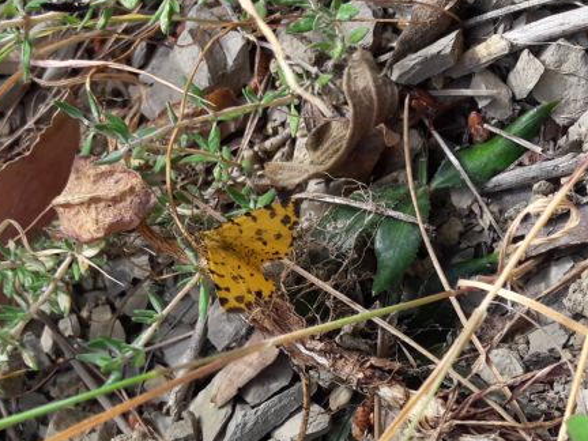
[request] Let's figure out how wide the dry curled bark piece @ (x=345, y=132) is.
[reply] 0.6 inches
